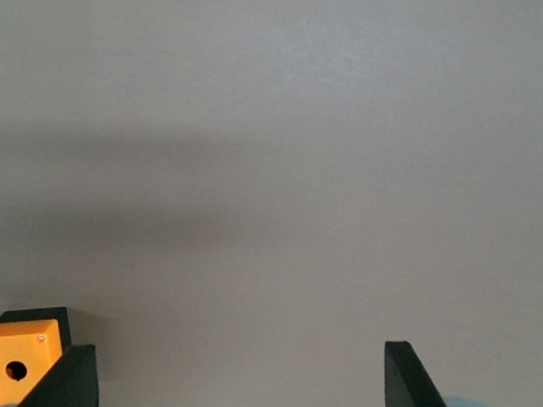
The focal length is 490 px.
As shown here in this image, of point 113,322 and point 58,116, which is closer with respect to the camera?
point 58,116

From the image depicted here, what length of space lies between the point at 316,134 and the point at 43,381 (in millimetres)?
442

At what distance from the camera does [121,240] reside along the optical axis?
55.6 cm

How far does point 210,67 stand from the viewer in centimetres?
51.8

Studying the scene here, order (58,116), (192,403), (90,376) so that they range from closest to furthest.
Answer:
1. (90,376)
2. (58,116)
3. (192,403)

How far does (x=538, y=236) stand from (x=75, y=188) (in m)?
0.545

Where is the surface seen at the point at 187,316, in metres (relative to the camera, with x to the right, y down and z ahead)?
(-0.099, 0.132, 0.583)

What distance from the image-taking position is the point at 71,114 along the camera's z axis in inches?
20.46

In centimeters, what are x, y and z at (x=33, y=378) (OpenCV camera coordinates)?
(-24.8, 18.2, 51.9)

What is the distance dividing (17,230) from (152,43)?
0.256 meters

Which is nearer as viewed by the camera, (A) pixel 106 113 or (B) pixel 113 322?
(A) pixel 106 113

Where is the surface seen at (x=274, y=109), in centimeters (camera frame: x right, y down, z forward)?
(0.3, -10.4, 53.3)

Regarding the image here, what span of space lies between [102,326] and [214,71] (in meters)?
0.321

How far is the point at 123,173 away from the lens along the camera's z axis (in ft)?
1.766

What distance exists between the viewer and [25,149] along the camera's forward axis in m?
0.525

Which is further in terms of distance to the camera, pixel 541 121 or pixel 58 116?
pixel 541 121

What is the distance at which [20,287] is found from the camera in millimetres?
560

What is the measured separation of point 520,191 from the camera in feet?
1.887

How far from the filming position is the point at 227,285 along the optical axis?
0.577 m

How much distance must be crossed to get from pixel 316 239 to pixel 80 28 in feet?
1.133

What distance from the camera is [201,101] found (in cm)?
52.6

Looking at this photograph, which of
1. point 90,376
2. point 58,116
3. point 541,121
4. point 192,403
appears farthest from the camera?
point 192,403

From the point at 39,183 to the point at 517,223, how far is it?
55.3cm
